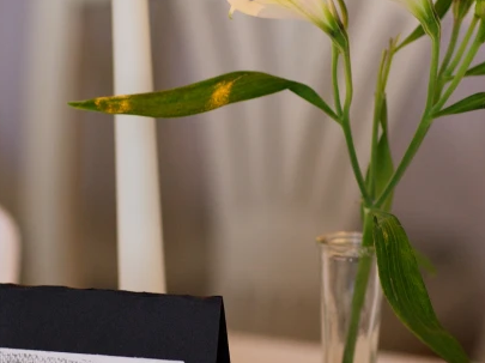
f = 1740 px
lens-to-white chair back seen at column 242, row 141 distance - 1767 mm
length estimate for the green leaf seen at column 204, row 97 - 98 mm
